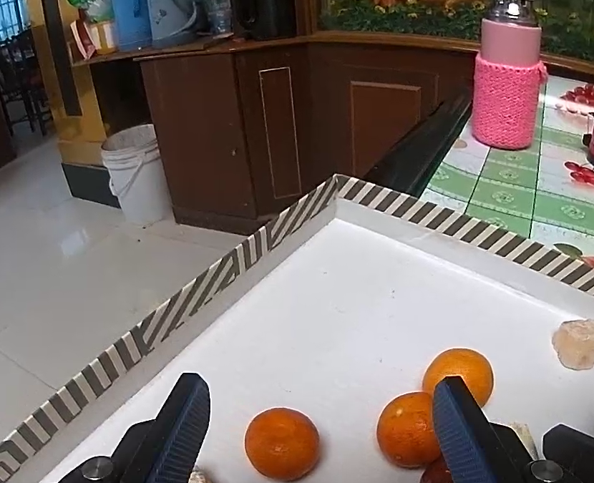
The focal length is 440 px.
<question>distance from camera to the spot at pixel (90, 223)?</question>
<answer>1.92m</answer>
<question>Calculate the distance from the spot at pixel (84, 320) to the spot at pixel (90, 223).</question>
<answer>0.68m</answer>
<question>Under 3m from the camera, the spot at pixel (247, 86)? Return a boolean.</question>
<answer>true</answer>
